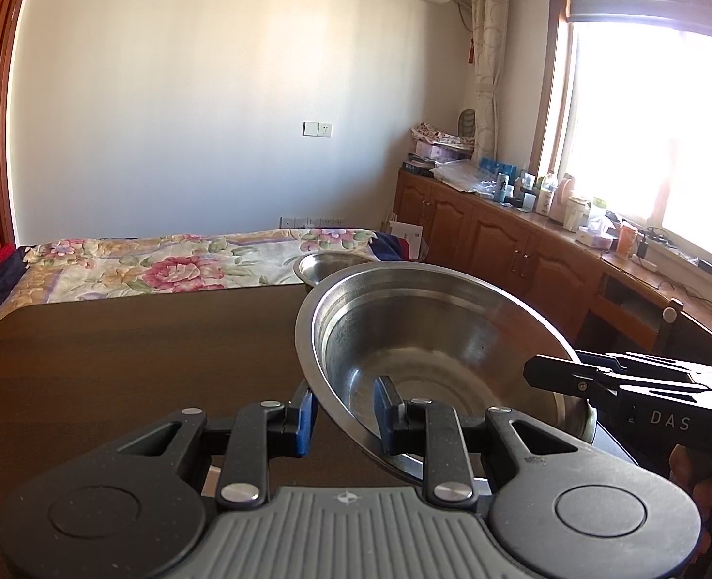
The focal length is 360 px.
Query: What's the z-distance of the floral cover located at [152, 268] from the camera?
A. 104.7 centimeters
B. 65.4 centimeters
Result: A. 104.7 centimeters
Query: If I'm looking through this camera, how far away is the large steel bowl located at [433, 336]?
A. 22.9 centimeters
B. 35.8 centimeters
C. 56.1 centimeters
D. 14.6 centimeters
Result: A. 22.9 centimeters
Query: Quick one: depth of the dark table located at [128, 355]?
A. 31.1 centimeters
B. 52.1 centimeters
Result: A. 31.1 centimeters
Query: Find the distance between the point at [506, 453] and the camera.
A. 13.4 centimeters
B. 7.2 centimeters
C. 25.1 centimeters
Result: B. 7.2 centimeters
